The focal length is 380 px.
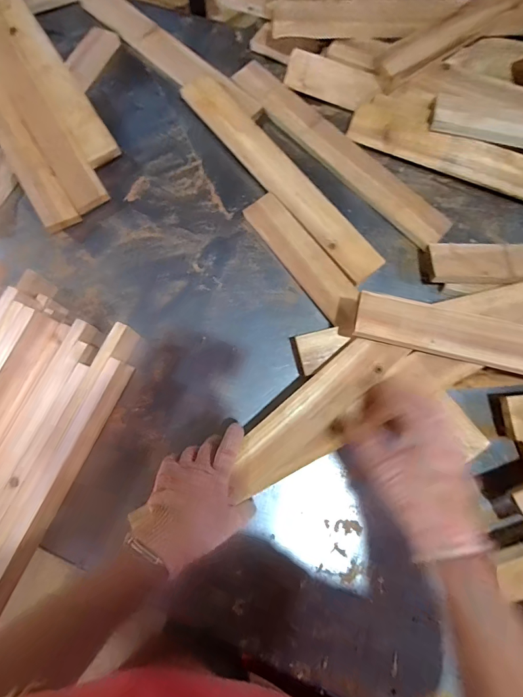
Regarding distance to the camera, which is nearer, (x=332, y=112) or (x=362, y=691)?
(x=362, y=691)

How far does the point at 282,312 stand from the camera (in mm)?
607

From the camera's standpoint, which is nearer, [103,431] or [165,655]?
[165,655]

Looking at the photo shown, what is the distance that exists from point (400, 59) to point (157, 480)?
2.518 ft

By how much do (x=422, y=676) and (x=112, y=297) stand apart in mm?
691

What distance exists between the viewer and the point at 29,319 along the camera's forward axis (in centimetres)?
48.5

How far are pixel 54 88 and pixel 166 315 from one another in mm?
502

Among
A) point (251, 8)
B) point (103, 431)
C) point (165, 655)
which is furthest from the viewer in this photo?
point (251, 8)

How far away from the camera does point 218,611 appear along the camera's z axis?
0.502m

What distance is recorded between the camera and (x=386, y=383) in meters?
0.501

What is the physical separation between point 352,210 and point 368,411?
1.167 feet

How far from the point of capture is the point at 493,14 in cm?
64.9

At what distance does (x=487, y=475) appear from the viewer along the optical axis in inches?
22.28

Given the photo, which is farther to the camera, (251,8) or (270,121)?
(251,8)

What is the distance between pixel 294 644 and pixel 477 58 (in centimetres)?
98.7

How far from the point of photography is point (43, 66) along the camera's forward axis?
69.9 cm

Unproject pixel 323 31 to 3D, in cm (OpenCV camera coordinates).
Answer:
(11.3, -57.7, 67.3)

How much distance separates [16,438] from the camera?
51.4 cm

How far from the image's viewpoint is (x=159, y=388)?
1.916 feet

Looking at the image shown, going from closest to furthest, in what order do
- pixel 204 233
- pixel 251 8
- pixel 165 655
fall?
pixel 165 655 < pixel 204 233 < pixel 251 8

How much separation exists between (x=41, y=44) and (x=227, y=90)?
0.386 m

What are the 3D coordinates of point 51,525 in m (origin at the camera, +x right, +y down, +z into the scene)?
(-0.300, 0.252, 0.536)

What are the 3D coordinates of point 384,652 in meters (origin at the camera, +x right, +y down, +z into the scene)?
(0.161, 0.398, 0.505)
